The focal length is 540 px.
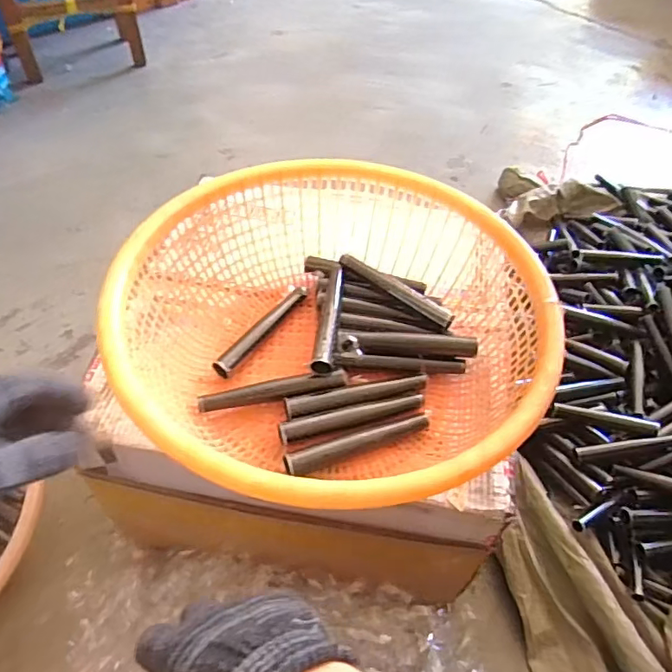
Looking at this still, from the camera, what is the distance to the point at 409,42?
1.75 metres

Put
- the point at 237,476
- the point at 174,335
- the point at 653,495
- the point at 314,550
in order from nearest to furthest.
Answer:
the point at 237,476 → the point at 174,335 → the point at 314,550 → the point at 653,495

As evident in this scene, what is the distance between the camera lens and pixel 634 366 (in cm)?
87.0

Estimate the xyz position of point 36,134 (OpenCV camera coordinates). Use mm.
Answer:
(-730, -491, 1324)

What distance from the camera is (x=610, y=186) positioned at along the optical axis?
1.23m

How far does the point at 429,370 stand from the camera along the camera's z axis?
0.57 metres

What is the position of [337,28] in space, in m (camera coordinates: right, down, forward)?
(0.004, -1.025, 1.807)

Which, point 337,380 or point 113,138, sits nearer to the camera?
point 337,380

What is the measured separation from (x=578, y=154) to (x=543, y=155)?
0.295 feet

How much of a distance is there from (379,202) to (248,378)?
0.846 ft

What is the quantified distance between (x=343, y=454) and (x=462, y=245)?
0.27 meters

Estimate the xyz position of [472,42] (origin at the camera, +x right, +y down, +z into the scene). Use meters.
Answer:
(0.437, -0.939, 1.738)

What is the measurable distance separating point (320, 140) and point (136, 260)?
990 mm

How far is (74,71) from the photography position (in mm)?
1519

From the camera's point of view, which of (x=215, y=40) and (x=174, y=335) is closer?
(x=174, y=335)

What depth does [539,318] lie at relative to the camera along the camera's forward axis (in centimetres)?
49.6

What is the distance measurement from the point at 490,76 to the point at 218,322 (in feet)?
4.54

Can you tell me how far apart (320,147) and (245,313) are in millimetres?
874

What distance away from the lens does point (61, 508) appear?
79.6 centimetres

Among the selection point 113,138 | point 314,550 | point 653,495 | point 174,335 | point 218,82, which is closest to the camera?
point 174,335

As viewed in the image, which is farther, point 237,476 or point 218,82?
point 218,82

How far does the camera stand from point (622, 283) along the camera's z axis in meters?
0.98

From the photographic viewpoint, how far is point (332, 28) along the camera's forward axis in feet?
5.95
